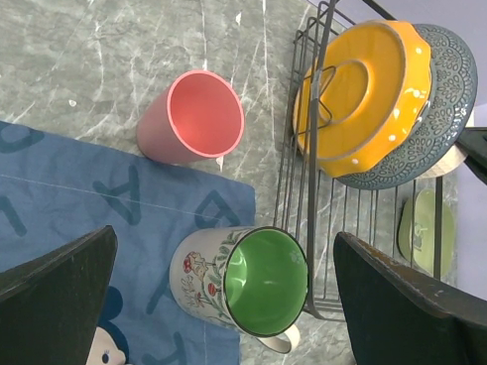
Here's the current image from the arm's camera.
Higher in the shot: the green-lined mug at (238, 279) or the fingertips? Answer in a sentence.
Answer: The fingertips are higher in the shot.
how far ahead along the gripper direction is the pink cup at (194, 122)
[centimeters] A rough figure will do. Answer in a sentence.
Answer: For the fingertips to be even with the pink cup at (194, 122), the arm must advance 23cm.
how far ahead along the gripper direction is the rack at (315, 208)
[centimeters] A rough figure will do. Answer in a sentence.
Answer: For the fingertips to be even with the rack at (315, 208), the arm must advance 18cm.
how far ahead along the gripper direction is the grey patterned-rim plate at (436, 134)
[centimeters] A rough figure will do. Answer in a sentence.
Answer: For the fingertips to be even with the grey patterned-rim plate at (436, 134), the arm must advance 23cm.
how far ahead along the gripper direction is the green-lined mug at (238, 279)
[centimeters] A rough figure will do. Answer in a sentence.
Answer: For the fingertips to be even with the green-lined mug at (238, 279), the arm must advance 13cm.
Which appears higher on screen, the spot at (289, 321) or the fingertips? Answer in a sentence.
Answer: In the image, the fingertips appear higher than the spot at (289, 321).
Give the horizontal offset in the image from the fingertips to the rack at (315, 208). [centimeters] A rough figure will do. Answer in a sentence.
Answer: Centering the tool tip on the rack at (315, 208) calls for a sideways translation of 9cm to the right.
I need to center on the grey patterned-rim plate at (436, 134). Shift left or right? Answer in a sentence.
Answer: The side of the gripper that the grey patterned-rim plate at (436, 134) is on is the right.
